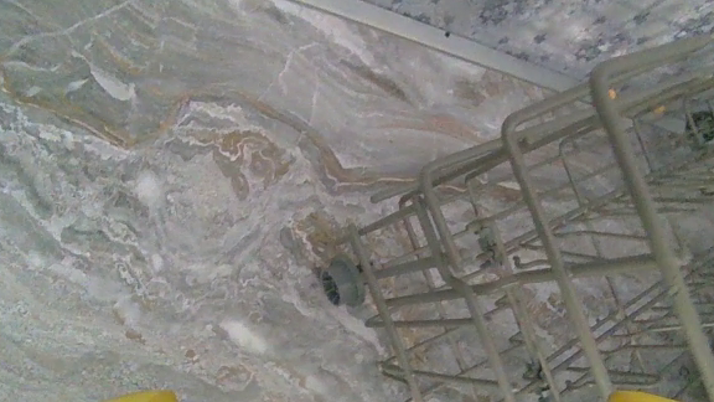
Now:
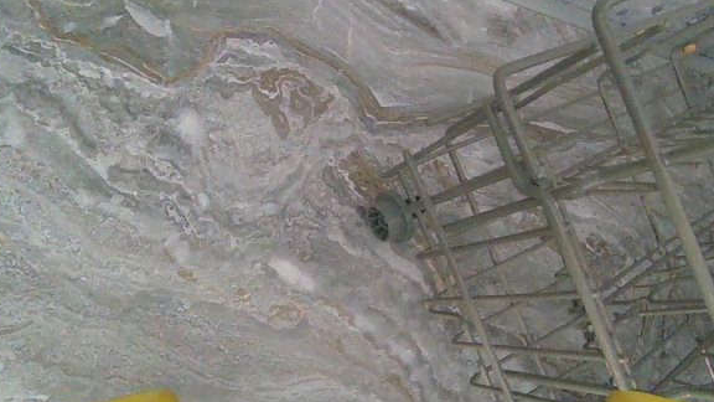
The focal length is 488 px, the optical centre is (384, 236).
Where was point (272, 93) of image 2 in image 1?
[233, 155]
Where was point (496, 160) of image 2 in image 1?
[458, 221]
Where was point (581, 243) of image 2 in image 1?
[543, 304]
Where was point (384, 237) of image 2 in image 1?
[337, 301]
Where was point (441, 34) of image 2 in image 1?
[407, 96]
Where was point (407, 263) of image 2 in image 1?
[362, 324]
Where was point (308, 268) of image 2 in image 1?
[260, 330]
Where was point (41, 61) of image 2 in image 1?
[2, 124]
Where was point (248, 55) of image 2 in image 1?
[211, 118]
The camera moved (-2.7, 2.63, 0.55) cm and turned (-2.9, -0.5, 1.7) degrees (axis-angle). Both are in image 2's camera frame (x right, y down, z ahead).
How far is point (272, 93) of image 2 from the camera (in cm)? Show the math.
Same point in image 1: (233, 155)
Lens distortion: small
With the camera's turn undone = (233, 155) rotated by (2.9, 0.5, -1.7) degrees = (234, 134)
Parallax in y = 134 − 93 = 41 px
Pixels from centre = 134 − 236 = -102 px
Depth = (focal length × move down − pixels from centre × move ahead) ÷ parallax = (488 × 2.63 − (-102) × 0.55) ÷ 41 = (1283.44 − (-56.1)) ÷ 41 = 1339.54 ÷ 41 = 32.7 cm
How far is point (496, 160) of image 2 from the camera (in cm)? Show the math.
Same point in image 1: (458, 221)
Lens distortion: small
With the camera's turn undone = (458, 221) rotated by (2.9, 0.5, -1.7) degrees = (462, 194)
Parallax in x = 462 − 496 = -34 px
Pixels from centre = 462 − 384 = 78 px
Depth = (focal length × move right − pixels from centre × move ahead) ÷ parallax = (488 × (-2.7) − 78 × 0.55) ÷ (-34) = (-1317.6 − 42.9) ÷ (-34) = -1360.5 ÷ (-34) = 40.0 cm
